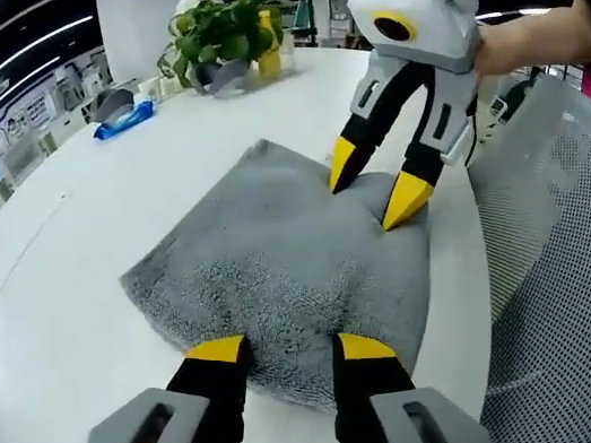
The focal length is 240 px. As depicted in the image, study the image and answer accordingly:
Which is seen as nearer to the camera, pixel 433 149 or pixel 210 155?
pixel 433 149

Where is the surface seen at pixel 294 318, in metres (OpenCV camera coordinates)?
(-0.001, 0.051, 0.118)

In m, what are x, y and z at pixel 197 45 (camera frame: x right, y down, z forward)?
(-0.248, -0.445, 0.445)

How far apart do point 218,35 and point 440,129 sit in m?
0.586

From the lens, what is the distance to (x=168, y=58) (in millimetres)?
483

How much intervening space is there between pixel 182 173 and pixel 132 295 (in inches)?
7.27

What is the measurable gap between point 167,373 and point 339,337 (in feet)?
0.364

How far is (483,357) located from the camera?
105 millimetres

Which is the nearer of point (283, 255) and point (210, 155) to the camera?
point (283, 255)

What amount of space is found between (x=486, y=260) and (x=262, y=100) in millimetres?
460

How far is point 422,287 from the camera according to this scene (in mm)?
141

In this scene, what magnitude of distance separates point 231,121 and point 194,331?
1.137ft

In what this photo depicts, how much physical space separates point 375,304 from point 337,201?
0.087m

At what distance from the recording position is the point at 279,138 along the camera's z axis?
308 millimetres

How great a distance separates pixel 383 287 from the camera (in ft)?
0.438

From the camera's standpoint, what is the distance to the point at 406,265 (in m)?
0.146

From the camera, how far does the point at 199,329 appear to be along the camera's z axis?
0.112 m

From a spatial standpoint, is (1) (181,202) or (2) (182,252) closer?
(2) (182,252)

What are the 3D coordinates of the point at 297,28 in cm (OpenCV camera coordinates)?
(1.3, -146.7, 138.3)

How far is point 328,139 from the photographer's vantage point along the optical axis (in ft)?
0.982

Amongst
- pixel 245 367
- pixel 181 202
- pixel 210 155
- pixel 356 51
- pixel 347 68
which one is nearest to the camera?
pixel 245 367

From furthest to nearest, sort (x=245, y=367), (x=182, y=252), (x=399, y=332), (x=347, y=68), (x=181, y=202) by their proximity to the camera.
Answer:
(x=347, y=68) → (x=181, y=202) → (x=182, y=252) → (x=399, y=332) → (x=245, y=367)

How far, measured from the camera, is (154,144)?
13.58 inches
